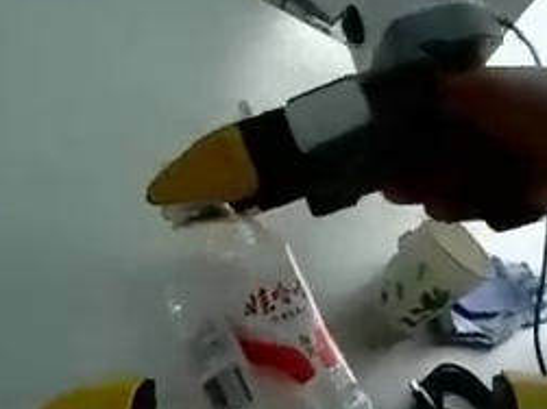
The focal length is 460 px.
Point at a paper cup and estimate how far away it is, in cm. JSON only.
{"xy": [439, 262], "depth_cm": 29.5}
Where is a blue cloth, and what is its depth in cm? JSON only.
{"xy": [497, 305], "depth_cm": 46.4}
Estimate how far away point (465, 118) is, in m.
0.19
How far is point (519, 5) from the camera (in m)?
2.78
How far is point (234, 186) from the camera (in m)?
0.18
